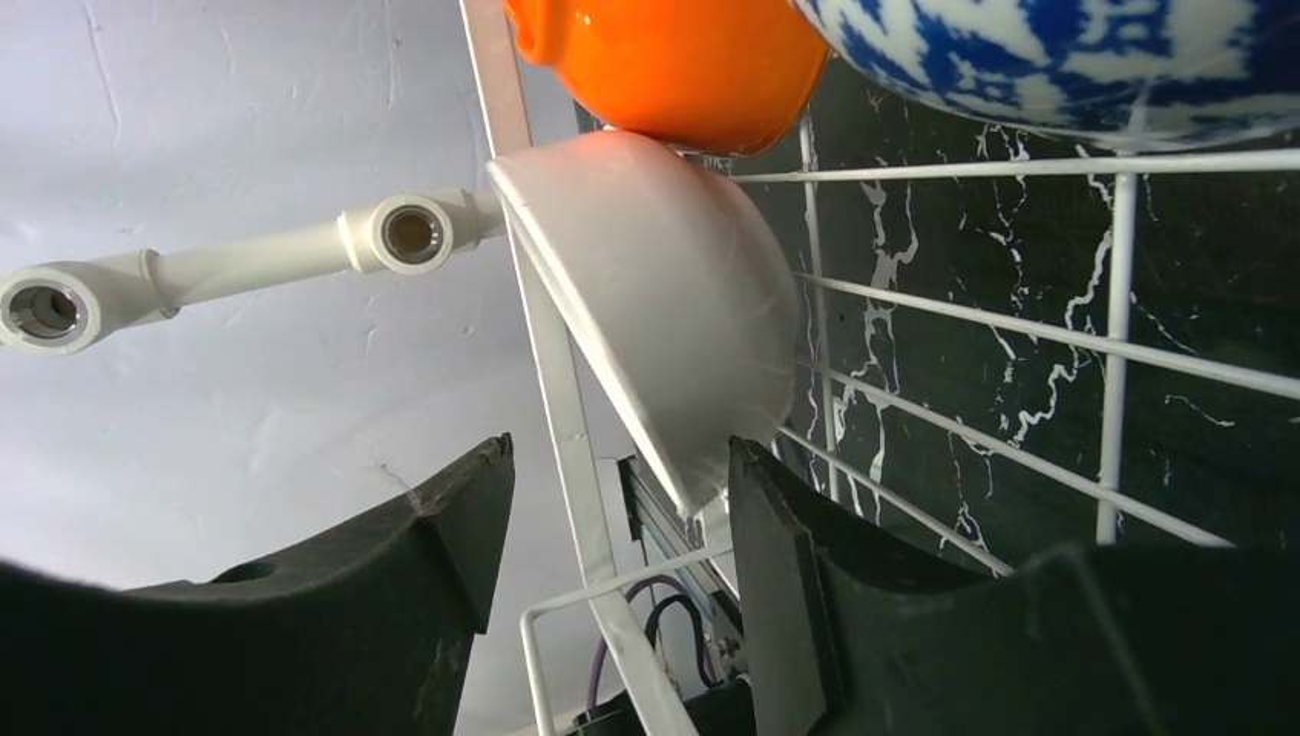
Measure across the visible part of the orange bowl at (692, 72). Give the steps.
True size ~ 6.3 cm
Edge pixels: (560, 77), (817, 77)
Size in pixels = 817 - 560 = 257 px
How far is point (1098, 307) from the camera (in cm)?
14.9
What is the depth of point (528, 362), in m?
0.620
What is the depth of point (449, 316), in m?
0.588
